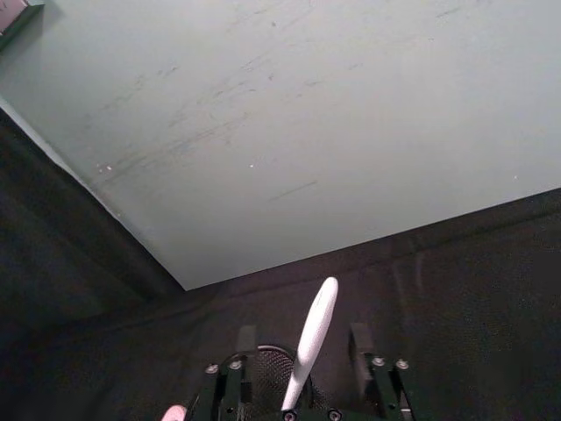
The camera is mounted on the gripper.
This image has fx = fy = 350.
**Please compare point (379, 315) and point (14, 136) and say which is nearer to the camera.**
Point (379, 315) is nearer.

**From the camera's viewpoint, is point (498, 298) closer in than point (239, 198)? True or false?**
True

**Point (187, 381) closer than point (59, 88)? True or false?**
True

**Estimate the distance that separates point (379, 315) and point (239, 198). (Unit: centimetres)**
They're about 52.7 cm apart.

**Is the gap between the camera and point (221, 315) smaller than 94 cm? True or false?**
True

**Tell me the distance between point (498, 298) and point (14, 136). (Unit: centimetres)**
Around 92.9 cm, point to point.

